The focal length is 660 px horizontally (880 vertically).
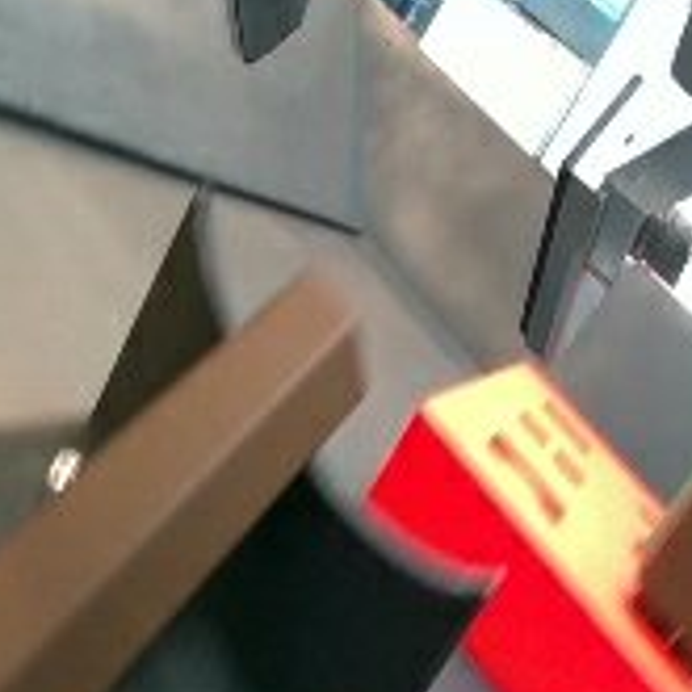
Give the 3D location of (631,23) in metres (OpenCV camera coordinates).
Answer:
(1.335, -1.132, 2.932)

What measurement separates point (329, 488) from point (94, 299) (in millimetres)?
149

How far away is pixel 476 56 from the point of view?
257.4cm

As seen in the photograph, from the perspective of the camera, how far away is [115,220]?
33.4cm

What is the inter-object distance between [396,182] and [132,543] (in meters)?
0.54

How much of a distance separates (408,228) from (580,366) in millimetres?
184

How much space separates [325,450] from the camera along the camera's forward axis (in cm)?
31.9

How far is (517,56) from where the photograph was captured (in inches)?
99.71

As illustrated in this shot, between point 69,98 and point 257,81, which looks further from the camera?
point 257,81

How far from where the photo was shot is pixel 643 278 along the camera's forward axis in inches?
21.59

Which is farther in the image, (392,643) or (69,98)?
(69,98)

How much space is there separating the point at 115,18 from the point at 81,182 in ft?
0.32

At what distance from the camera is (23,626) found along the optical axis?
11.8 centimetres

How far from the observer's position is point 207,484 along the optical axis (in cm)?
13.8

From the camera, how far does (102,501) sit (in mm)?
131

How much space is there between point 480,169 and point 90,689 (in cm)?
53.6

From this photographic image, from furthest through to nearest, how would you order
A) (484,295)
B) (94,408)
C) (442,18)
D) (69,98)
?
(442,18)
(484,295)
(69,98)
(94,408)

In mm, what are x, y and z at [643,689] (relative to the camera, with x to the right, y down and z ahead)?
(113, 98, 251)

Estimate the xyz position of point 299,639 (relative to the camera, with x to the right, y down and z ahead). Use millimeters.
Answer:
(-12, 58, 176)

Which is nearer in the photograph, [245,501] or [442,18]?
[245,501]

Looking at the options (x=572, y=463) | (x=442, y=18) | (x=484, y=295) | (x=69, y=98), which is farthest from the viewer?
(x=442, y=18)

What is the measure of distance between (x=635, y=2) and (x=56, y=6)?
3197 mm

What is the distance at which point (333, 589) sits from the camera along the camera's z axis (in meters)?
0.17
